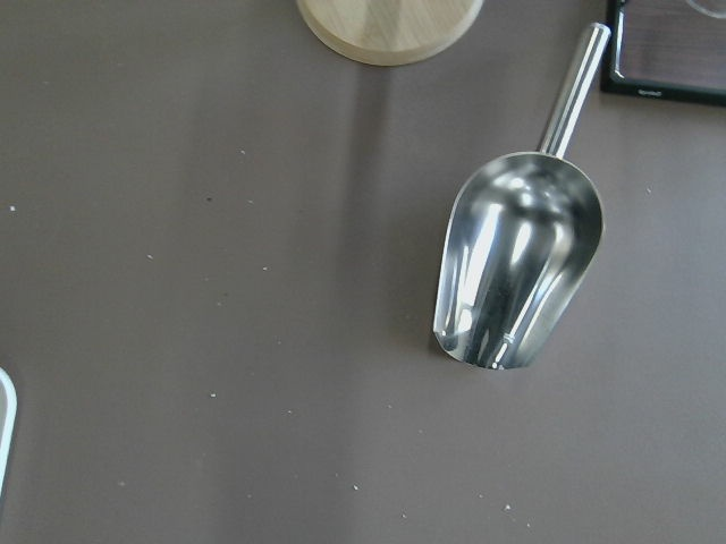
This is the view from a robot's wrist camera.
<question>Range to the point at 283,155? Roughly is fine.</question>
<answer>39 cm</answer>
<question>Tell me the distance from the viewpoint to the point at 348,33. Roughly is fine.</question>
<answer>40 cm</answer>
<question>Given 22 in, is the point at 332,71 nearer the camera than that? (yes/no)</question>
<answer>Yes</answer>
